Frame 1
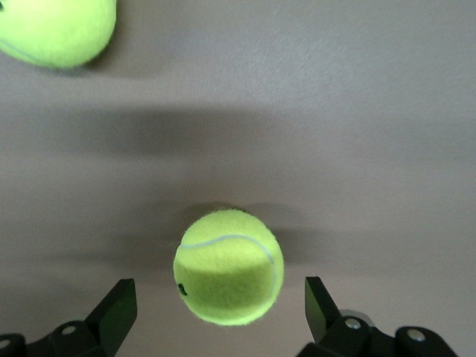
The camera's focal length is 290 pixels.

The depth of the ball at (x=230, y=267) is 152 mm.
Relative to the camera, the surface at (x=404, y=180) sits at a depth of 197 mm.
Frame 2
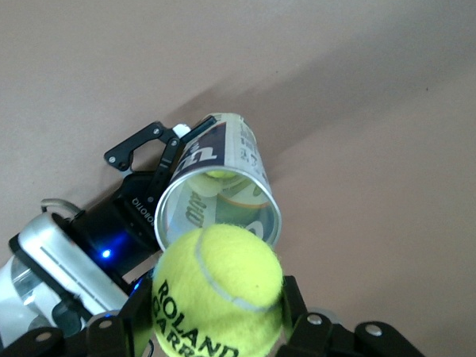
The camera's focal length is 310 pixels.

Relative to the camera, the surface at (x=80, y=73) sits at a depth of 342 mm.
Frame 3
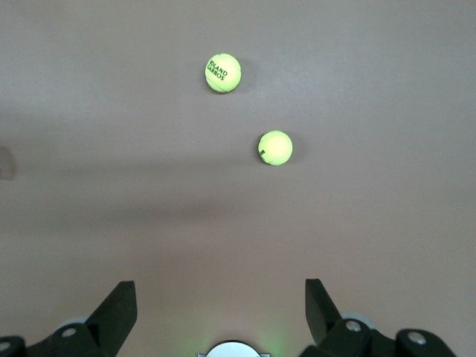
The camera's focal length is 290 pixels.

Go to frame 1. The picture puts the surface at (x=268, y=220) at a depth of 204 mm.
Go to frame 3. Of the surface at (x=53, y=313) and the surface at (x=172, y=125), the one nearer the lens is the surface at (x=172, y=125).
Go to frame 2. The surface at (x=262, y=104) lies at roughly 362 mm from the camera.
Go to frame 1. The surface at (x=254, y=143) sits 190 mm from the camera.
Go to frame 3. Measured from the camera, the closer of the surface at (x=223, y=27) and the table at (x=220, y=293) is the surface at (x=223, y=27).
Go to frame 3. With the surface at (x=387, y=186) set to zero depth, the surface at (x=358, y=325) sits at -516 mm.
